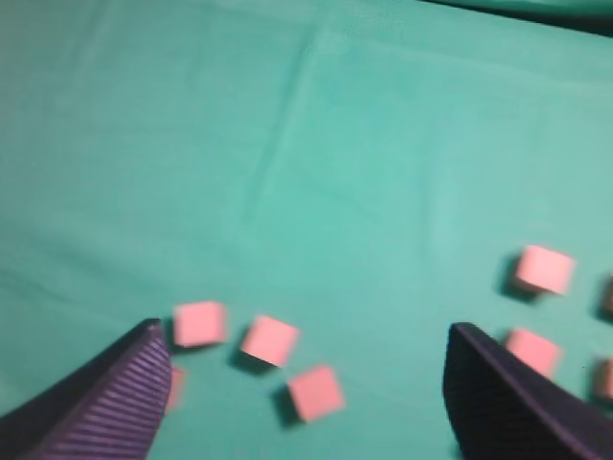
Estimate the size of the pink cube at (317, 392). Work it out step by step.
True size ≈ 3.4 cm
Endpoints: (294, 401), (338, 384)
Apparent size = √((338 − 294)² + (401 − 384)²) = 47 px
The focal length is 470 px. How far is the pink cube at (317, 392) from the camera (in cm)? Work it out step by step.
Distance = focal length × true size ÷ apparent size = 470 × 3.4 ÷ 47 = 34.0 cm
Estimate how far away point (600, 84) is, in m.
0.432
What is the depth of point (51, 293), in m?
0.396
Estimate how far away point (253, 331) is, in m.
0.350
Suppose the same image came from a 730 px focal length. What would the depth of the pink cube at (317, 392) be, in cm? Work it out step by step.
Distance = focal length × true size ÷ apparent size = 730 × 3.4 ÷ 47 = 52.8 cm
